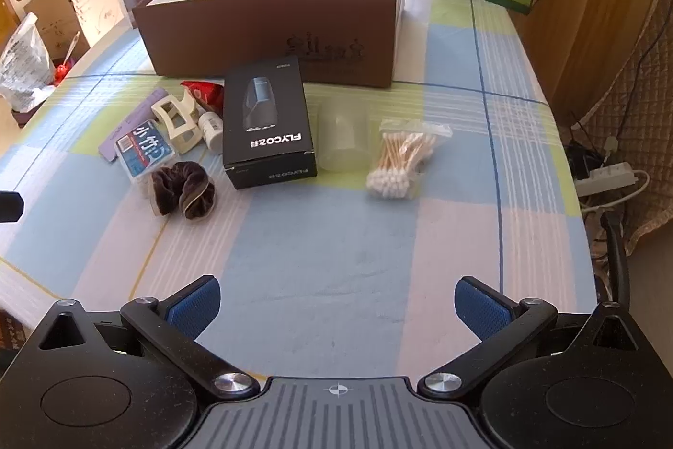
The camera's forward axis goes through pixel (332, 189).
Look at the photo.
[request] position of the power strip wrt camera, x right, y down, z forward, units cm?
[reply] 59.0, -3.6, 59.1
